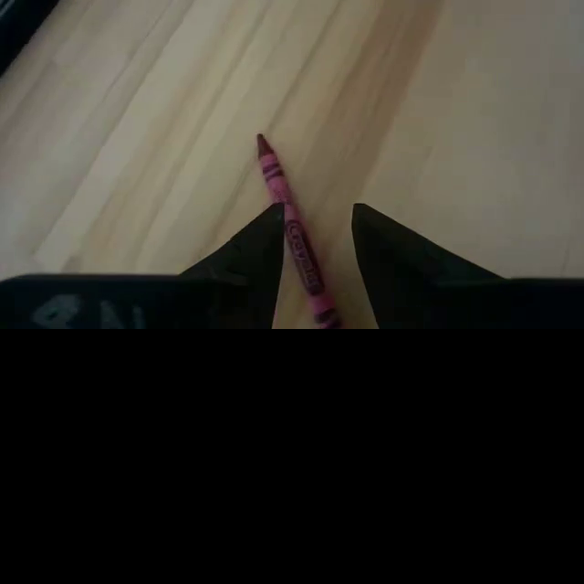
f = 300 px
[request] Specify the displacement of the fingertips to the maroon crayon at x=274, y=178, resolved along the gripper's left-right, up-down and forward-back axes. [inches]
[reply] Left: 0.7 inches, up: 0.3 inches, forward: 0.8 inches
